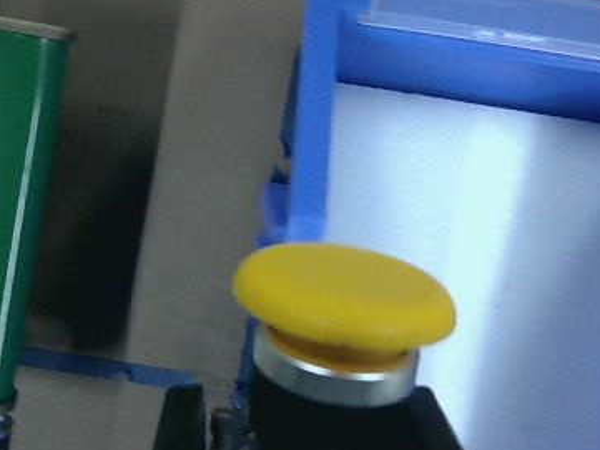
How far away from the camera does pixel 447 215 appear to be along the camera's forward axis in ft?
1.16

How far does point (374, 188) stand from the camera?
1.142 ft

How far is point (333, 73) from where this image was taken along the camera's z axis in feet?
0.89

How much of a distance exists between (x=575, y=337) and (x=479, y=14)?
159mm

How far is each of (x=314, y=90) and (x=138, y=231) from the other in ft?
0.47

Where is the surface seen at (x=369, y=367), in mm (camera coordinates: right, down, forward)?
(12, 25, 142)

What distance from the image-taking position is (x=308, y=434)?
0.14 m

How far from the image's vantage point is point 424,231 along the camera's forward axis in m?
0.35

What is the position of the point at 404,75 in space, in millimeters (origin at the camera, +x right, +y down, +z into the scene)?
(45, -64, 329)

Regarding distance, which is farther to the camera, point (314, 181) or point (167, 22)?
point (167, 22)

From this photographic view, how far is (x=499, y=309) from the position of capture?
36.5 centimetres

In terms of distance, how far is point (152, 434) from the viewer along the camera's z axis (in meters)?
0.39

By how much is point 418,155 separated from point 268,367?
219mm

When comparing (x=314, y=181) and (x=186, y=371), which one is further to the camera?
(x=186, y=371)

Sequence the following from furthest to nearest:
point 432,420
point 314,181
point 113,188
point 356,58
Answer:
point 113,188 → point 356,58 → point 314,181 → point 432,420

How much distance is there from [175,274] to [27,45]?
140 mm

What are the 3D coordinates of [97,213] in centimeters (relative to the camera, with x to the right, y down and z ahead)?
(-9.8, -0.5, 36.7)

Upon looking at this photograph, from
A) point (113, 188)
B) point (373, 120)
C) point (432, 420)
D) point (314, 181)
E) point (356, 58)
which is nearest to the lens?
point (432, 420)

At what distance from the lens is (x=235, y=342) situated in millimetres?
387

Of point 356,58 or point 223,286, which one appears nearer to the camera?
point 356,58

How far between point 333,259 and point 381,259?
0.41 inches

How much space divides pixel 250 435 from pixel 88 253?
0.24 meters

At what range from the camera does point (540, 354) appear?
37.1 cm
